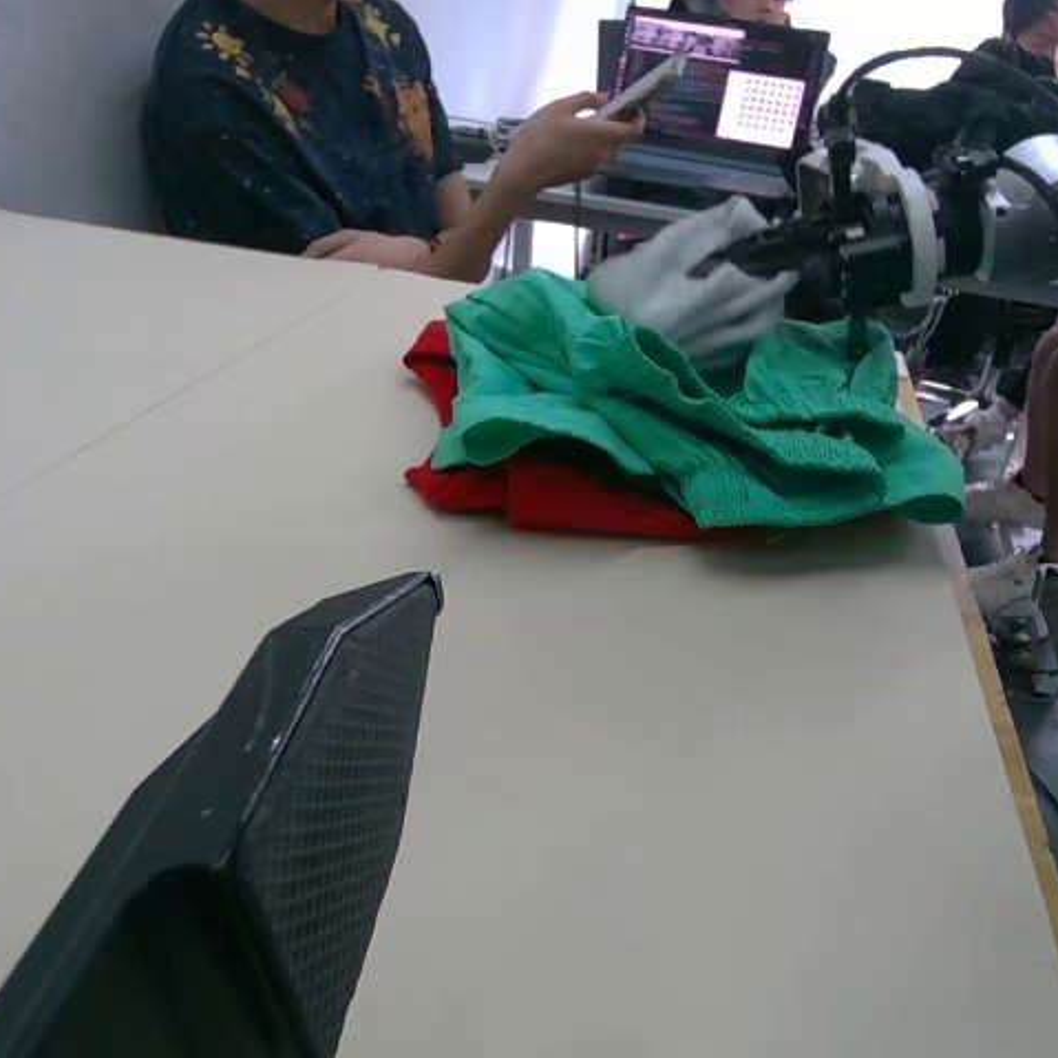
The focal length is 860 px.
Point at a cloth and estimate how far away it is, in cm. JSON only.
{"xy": [791, 438], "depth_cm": 38.8}
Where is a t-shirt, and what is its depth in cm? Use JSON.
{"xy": [286, 135], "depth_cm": 87.6}
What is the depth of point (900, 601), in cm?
35.7
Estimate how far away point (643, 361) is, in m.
0.381
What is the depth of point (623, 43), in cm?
140.7
